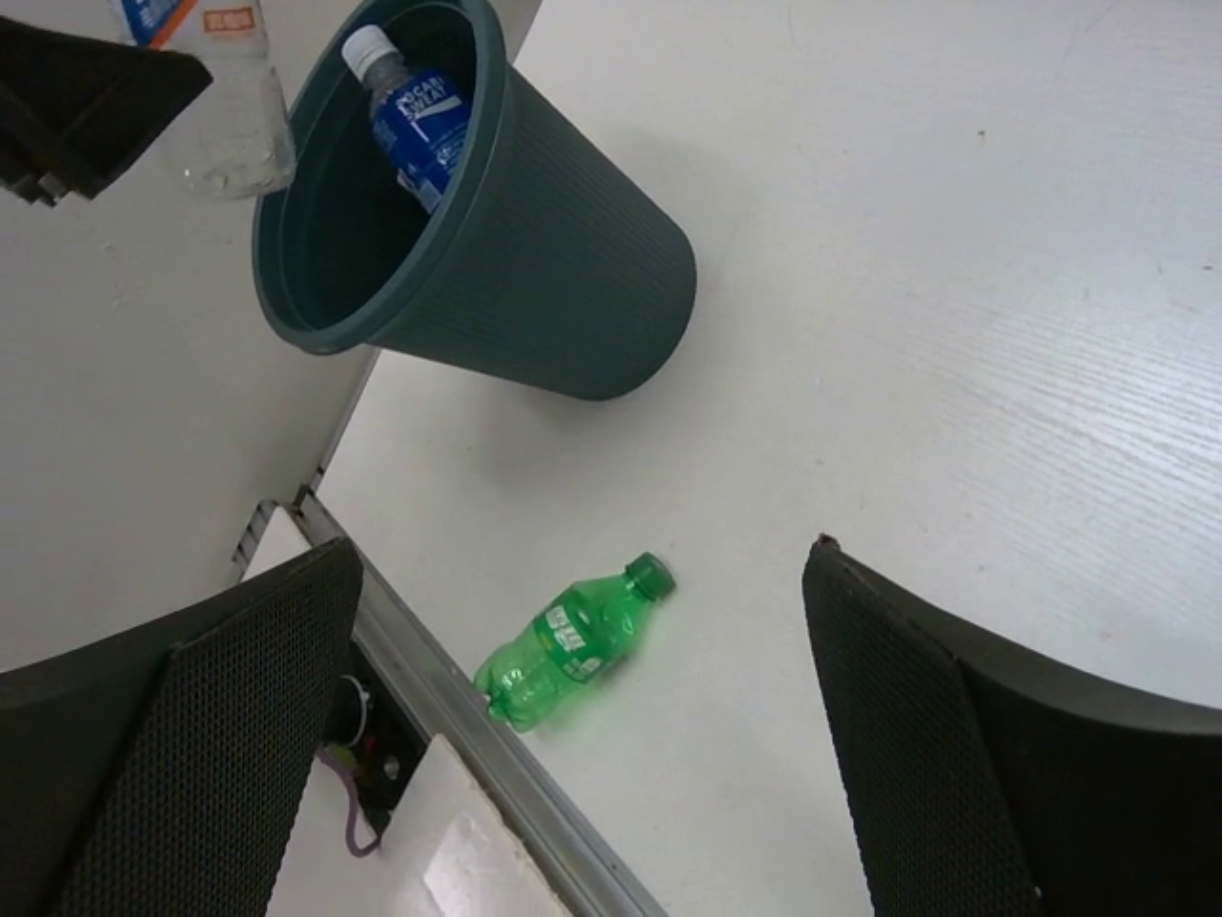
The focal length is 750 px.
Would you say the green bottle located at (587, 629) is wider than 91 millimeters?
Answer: no
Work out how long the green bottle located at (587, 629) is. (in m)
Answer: 0.165 meters
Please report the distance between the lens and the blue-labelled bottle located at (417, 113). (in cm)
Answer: 44.9 centimeters
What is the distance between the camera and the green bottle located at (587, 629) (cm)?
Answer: 51.3 centimeters
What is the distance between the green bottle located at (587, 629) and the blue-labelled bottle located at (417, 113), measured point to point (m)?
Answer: 0.346 meters
